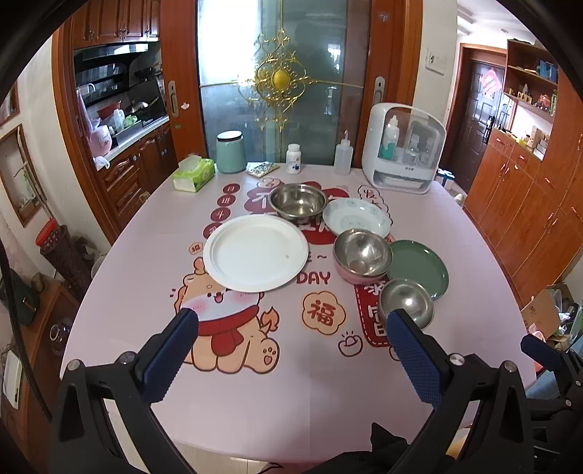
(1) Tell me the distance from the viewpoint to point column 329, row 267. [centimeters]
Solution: approx. 47.4 centimetres
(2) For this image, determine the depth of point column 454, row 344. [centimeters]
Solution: approx. 33.3 centimetres
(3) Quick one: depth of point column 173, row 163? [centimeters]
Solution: approx. 188.5 centimetres
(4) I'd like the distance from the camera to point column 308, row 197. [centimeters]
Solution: approx. 61.0 centimetres
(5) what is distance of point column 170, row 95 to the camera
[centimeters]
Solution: approx. 63.8 centimetres
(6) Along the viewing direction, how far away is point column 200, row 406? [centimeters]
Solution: approx. 26.5 centimetres
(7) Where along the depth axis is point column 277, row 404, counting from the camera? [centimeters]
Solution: approx. 28.0 centimetres
